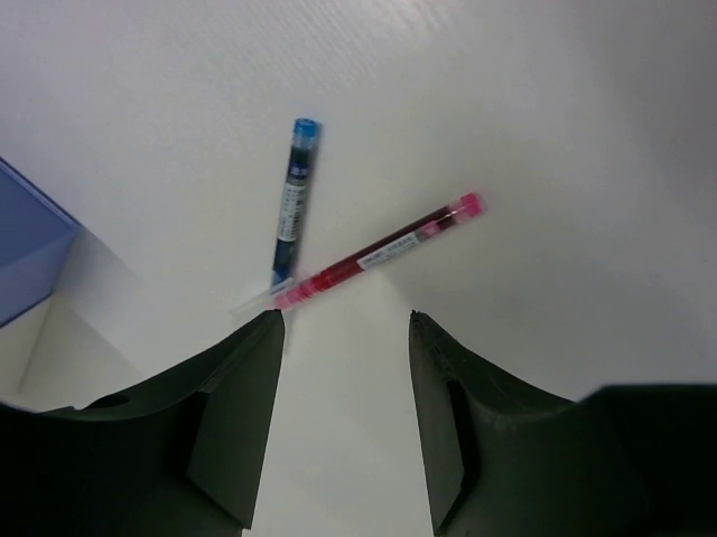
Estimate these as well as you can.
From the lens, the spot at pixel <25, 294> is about 10.1 inches away.
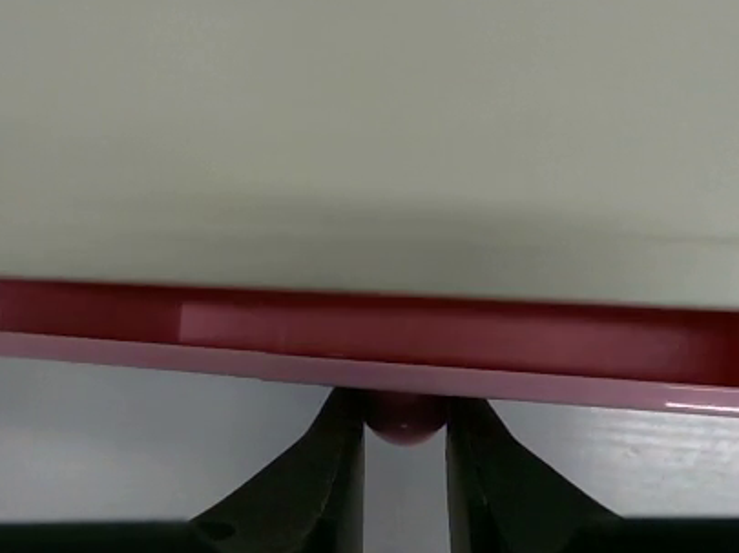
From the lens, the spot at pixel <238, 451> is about 11.0 inches away.
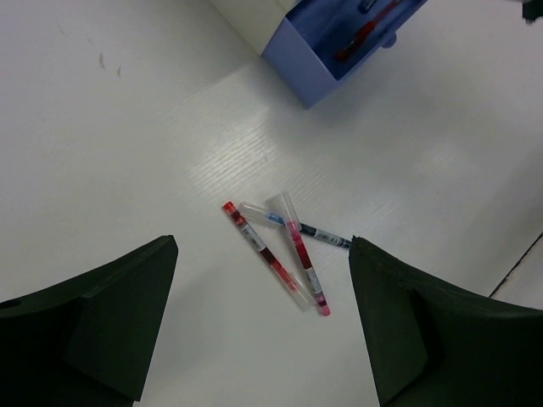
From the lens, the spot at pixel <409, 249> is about 15.6 inches away.
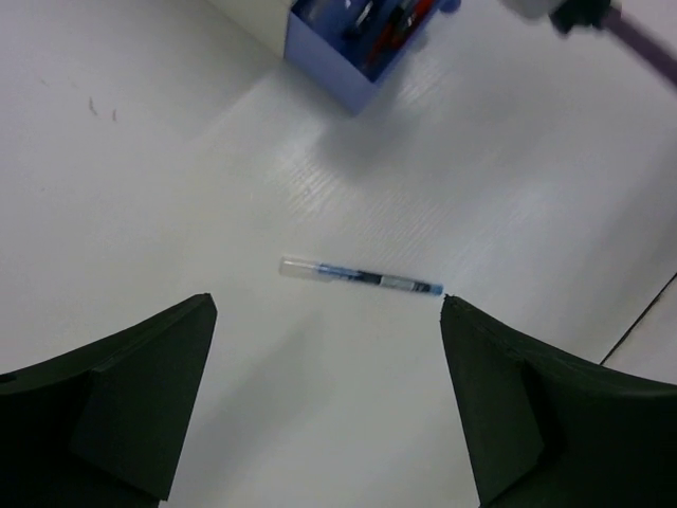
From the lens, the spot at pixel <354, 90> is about 12.2 inches away.
